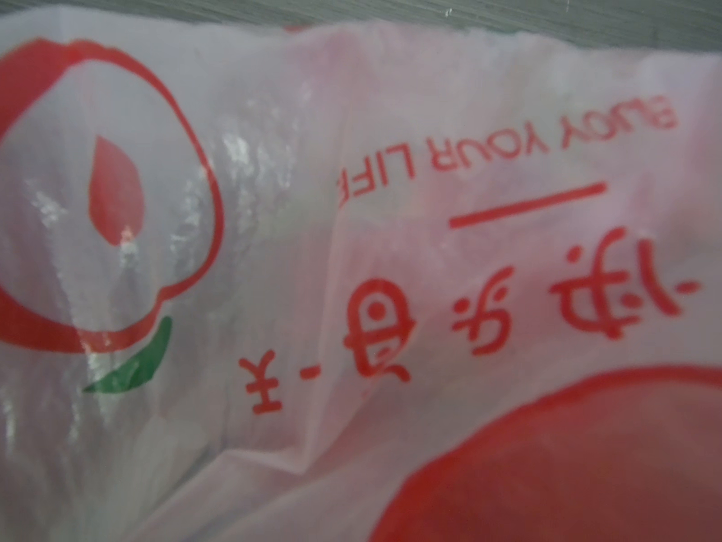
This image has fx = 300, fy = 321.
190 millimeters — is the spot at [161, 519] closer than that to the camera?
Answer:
yes
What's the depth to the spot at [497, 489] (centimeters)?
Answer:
about 10.8 centimeters
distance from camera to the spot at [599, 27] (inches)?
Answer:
about 7.7 inches
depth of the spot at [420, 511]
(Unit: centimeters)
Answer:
about 9.8 centimeters
